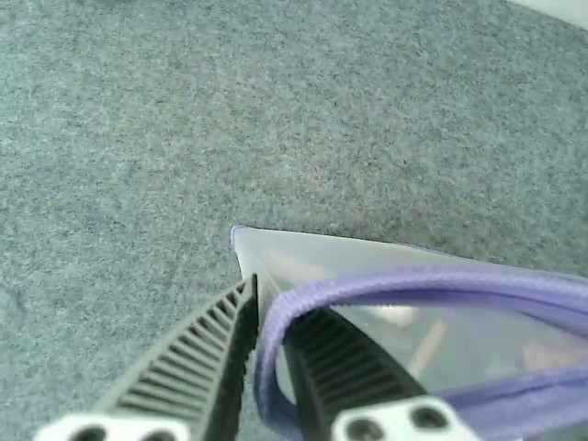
Tell me the distance between the camera and the spot at (234, 57). (in centimeters) No need to be exact.
=> 35
Tell me the distance between the camera and the spot at (301, 209). (in centimeters) No need to be exact.
=> 31
Tell me the distance between the camera and the spot at (3, 417). (in centimeters) No need to be exact.
=> 25
